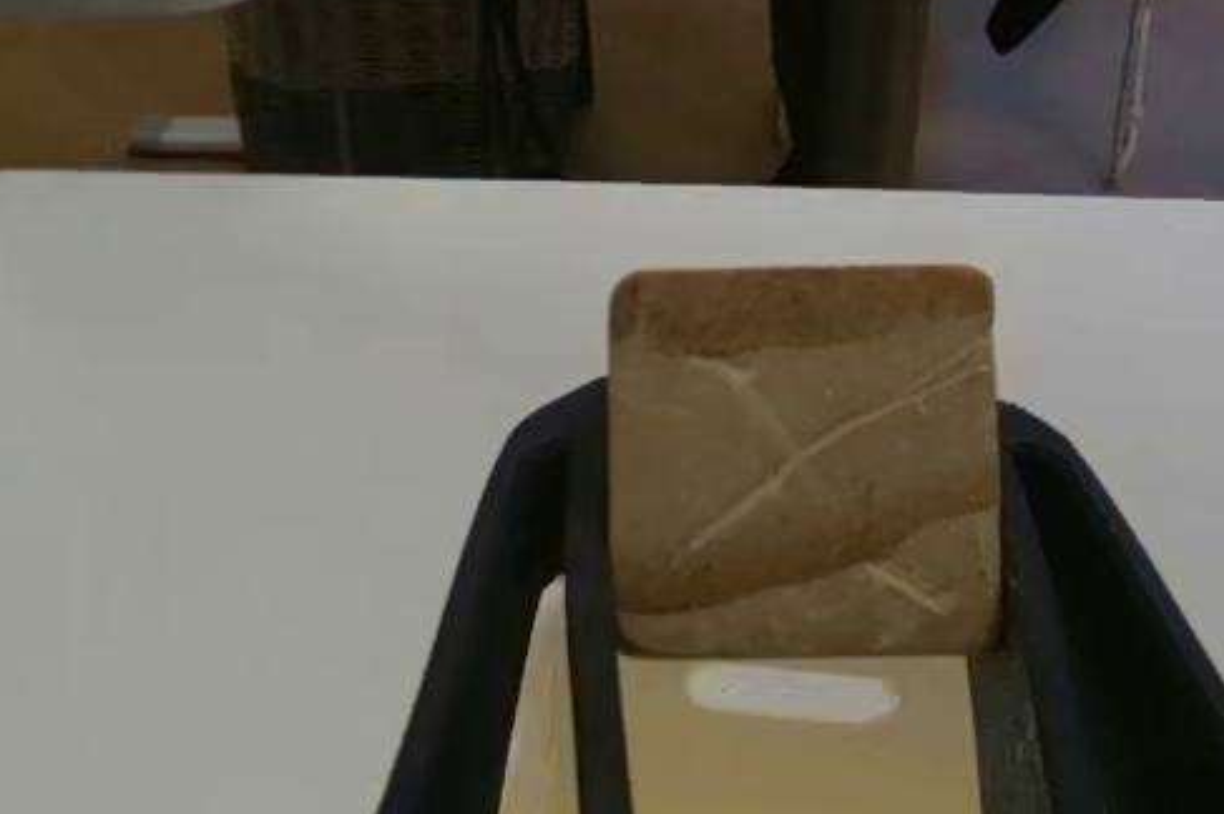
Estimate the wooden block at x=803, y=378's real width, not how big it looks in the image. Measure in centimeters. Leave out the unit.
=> 2.6
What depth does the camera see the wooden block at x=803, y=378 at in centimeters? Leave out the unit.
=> 11.1
